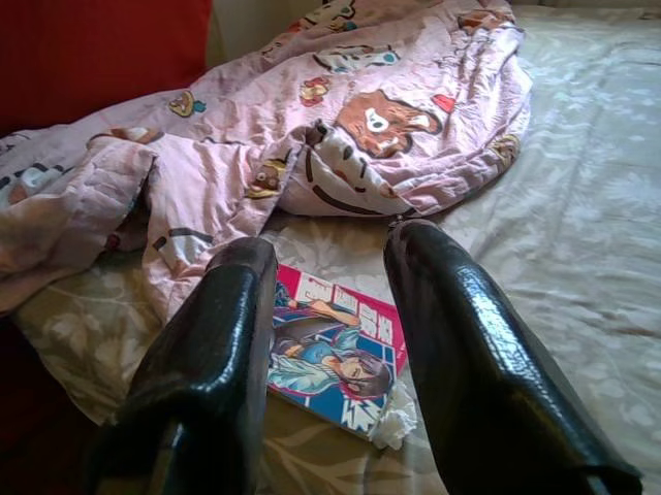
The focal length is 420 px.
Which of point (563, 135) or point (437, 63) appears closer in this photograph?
point (563, 135)

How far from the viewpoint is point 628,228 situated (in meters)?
0.547

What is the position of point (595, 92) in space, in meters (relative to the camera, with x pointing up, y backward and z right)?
(0.306, -0.824, 0.533)

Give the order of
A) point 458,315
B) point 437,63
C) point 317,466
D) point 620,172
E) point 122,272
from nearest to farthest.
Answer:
point 458,315, point 317,466, point 122,272, point 620,172, point 437,63

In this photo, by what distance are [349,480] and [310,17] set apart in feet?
4.063

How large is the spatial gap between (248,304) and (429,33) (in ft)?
3.705

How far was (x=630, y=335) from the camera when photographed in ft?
1.430

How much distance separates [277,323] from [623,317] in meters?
0.381

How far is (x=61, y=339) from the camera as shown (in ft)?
1.732

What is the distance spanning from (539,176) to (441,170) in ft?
0.527

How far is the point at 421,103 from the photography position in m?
0.801

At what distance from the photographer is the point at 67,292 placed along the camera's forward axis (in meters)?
0.545

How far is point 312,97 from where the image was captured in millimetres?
863

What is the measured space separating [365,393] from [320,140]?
14.45 inches

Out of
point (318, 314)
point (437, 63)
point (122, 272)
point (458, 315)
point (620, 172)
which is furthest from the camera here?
point (437, 63)

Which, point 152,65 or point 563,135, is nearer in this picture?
point 563,135

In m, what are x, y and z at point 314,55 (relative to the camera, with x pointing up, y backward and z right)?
(0.463, -1.008, -0.037)

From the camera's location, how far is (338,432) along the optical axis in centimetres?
39.3

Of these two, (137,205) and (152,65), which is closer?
(137,205)

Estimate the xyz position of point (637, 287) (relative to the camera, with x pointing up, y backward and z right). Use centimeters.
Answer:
(-5.0, -47.9, 35.9)

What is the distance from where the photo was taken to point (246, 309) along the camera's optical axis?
0.215 feet

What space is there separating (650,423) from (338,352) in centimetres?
29.1

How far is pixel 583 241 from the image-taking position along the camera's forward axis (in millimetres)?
537
